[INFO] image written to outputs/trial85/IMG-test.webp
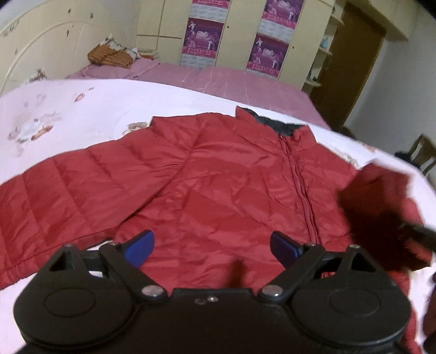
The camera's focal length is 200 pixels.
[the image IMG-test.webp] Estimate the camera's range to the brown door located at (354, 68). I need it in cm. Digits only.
207.9

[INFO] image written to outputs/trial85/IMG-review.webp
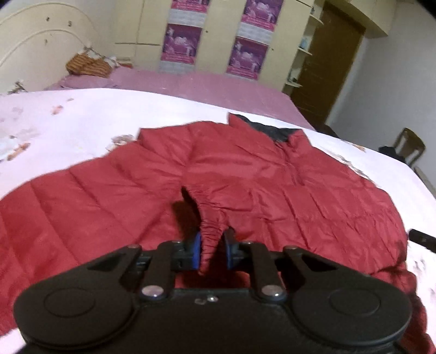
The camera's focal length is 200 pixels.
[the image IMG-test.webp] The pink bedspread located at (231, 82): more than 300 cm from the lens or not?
nope

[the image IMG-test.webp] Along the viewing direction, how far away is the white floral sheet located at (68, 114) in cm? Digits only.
32.1

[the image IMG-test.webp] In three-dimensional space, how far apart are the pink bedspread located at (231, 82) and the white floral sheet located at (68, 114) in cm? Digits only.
139.0

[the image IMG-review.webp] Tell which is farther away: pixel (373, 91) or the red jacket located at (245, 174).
pixel (373, 91)

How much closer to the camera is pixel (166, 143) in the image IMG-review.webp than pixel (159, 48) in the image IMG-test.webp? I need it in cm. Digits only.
164.6

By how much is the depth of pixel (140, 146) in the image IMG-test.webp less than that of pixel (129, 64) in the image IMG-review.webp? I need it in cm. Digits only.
157.6

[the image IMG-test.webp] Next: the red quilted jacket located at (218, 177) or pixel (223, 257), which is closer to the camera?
pixel (223, 257)

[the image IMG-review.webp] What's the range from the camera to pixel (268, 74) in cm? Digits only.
212.5

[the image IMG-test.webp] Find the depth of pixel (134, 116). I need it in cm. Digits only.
36.0

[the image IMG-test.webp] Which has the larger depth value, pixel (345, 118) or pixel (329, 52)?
pixel (345, 118)

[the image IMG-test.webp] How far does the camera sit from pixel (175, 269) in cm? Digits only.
17.7

